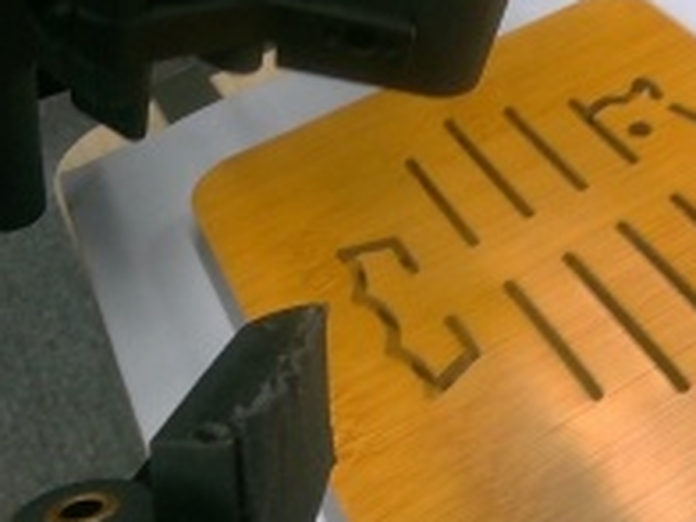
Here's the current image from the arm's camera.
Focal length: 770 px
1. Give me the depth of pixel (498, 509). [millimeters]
138 millimeters.
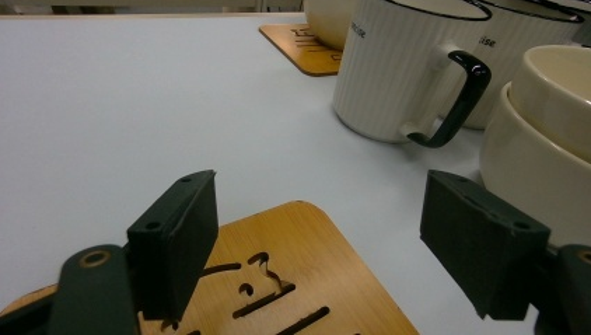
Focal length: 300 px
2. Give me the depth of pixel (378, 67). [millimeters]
203 millimeters.
